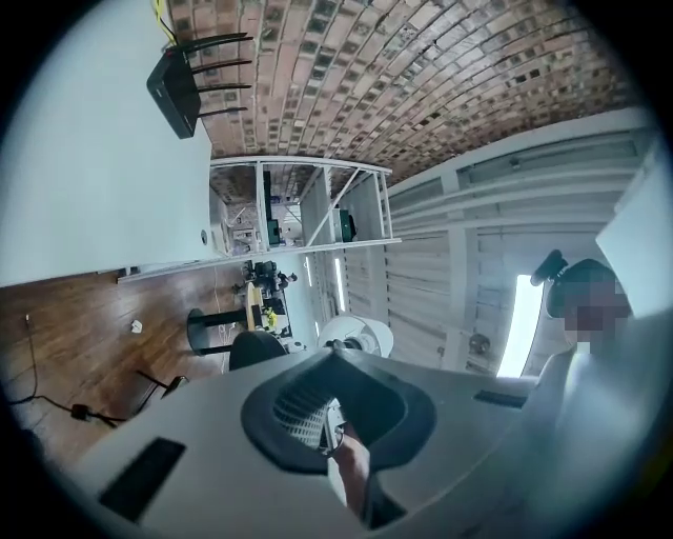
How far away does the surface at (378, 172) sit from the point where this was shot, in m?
Close to 1.333 metres.

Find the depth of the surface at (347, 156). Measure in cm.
Maybe 115.3 centimetres.

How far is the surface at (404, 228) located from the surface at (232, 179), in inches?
Roughly 87.6 inches.

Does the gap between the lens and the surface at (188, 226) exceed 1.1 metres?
no

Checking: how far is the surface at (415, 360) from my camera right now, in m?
Its depth is about 2.790 metres.

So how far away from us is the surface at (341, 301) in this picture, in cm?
The surface at (341, 301) sits about 472.1 centimetres away.

